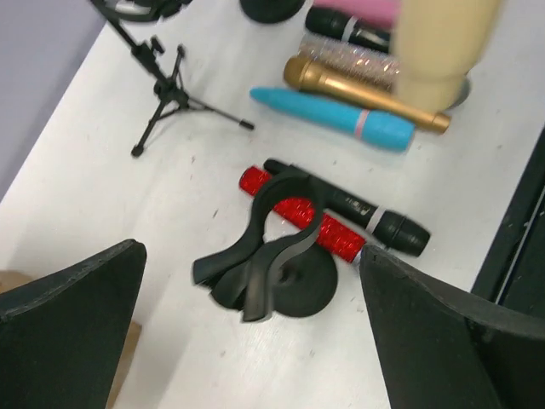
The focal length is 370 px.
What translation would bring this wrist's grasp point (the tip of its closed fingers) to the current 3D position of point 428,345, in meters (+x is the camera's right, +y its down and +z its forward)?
(0.046, 0.015, -0.062)

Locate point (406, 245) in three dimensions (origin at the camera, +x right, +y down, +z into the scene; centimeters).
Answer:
(16.3, 5.0, 45.3)

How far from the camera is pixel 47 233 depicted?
1.901 feet

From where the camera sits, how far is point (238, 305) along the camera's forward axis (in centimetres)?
21.6

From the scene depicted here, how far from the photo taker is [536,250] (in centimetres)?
45.3

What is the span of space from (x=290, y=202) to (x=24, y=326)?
0.421m

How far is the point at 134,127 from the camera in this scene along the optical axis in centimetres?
59.2

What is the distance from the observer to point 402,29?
127mm

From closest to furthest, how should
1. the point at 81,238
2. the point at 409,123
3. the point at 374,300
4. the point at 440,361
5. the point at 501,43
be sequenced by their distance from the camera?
1. the point at 440,361
2. the point at 374,300
3. the point at 409,123
4. the point at 501,43
5. the point at 81,238

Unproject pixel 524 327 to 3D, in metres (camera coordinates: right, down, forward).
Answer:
(0.047, 0.023, 0.068)

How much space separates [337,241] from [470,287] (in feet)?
0.569

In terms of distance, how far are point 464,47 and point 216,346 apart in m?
0.471

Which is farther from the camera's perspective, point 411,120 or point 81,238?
point 81,238

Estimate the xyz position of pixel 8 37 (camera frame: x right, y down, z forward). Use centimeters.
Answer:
(-38.5, -24.4, 52.4)

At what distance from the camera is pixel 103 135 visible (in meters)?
0.599

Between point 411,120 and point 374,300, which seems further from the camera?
point 411,120

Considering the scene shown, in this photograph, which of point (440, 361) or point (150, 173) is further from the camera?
point (150, 173)

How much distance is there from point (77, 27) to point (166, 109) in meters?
0.227

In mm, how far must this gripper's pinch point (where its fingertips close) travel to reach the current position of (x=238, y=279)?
70

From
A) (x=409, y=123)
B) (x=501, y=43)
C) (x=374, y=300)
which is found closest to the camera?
(x=374, y=300)

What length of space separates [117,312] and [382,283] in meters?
0.089

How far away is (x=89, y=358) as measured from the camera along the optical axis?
0.338ft

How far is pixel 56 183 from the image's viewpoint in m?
0.596

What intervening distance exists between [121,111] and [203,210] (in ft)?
0.749

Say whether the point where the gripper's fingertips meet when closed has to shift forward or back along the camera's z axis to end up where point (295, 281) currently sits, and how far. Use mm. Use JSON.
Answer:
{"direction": "forward", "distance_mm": 335}

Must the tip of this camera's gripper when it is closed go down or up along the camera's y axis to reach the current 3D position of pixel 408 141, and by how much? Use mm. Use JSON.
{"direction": "up", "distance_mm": 100}

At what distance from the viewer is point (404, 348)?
0.333ft
